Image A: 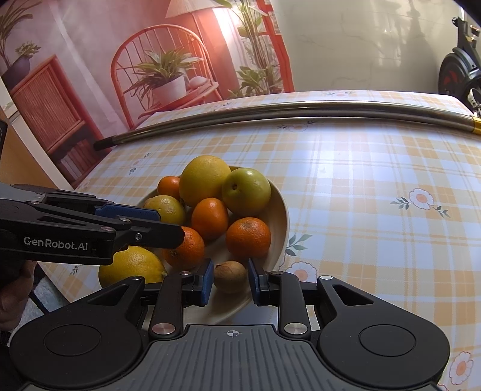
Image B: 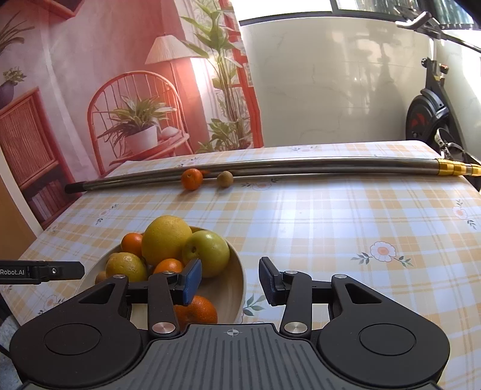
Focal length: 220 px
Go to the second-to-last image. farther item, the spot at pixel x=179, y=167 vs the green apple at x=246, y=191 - the spot at pixel x=179, y=167
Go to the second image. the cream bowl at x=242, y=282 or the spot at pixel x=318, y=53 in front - the cream bowl at x=242, y=282
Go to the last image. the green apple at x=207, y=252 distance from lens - 20.1 cm
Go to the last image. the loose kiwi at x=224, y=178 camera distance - 37.3 cm
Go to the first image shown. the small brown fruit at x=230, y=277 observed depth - 13.6 cm
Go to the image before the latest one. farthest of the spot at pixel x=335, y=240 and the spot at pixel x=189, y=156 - the spot at pixel x=189, y=156
